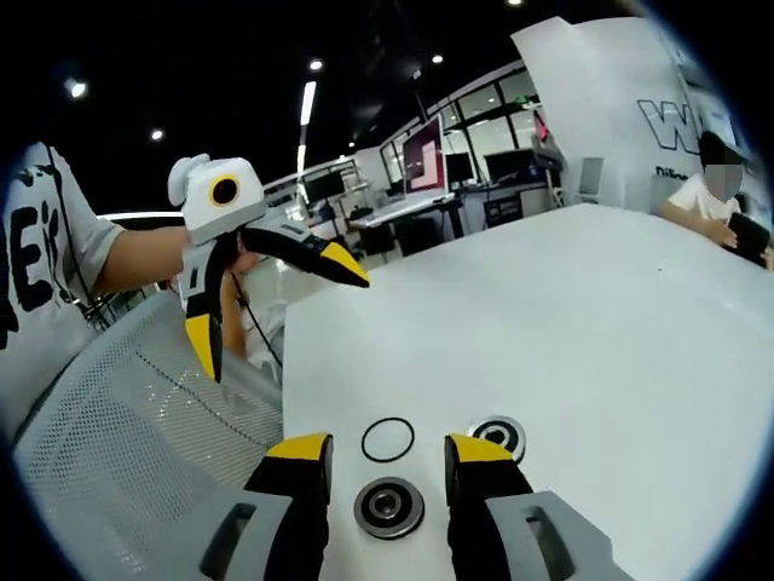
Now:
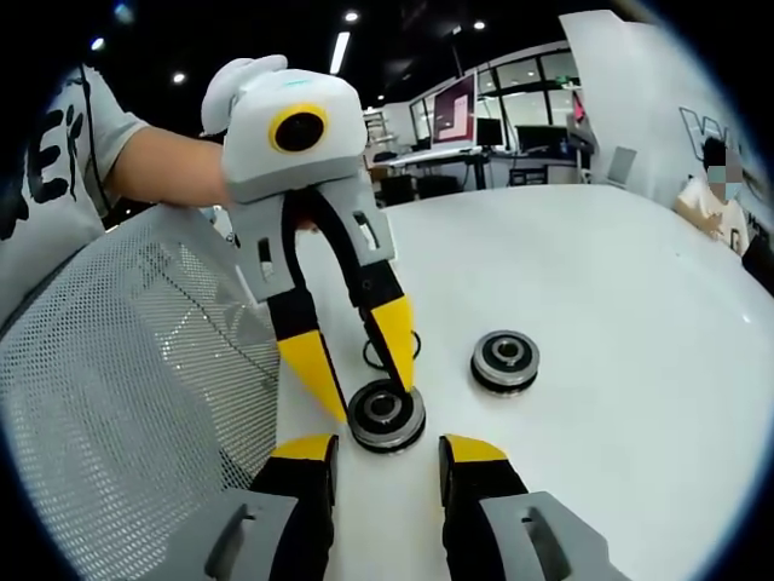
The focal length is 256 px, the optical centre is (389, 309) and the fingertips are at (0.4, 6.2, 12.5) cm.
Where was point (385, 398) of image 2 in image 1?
[386, 497]
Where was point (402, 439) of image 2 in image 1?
[406, 529]
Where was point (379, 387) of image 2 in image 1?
[380, 487]
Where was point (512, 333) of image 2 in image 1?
[499, 416]
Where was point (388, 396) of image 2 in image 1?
[389, 494]
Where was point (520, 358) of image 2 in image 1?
[507, 442]
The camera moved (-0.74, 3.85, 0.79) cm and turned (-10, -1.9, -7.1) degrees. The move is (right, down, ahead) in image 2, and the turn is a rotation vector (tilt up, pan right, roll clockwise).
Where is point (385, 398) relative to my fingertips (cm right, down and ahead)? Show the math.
In image 1: (386, 497)
Lens distortion: too large to triangulate
Estimated depth ≈ 13.3 cm
Right of the camera ≈ -0.2 cm
Down from the camera ≈ 4.9 cm
From the fingertips = (right, down, depth) - fingertips = (-0.2, 4.9, 13.3) - (0.4, 6.2, 12.5) = (-0.6, -1.3, 0.8) cm
Between the fingers? maybe
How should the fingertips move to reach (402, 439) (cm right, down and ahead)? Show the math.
In image 1: (406, 529)
Lens distortion: too large to triangulate
Estimated depth ≈ 11.5 cm
Right of the camera ≈ 0.7 cm
Down from the camera ≈ 6.4 cm
From the fingertips = (right, down, depth) - fingertips = (0.7, 6.4, 11.5) - (0.4, 6.2, 12.5) = (0.3, 0.2, -1.0) cm
Between the fingers? yes
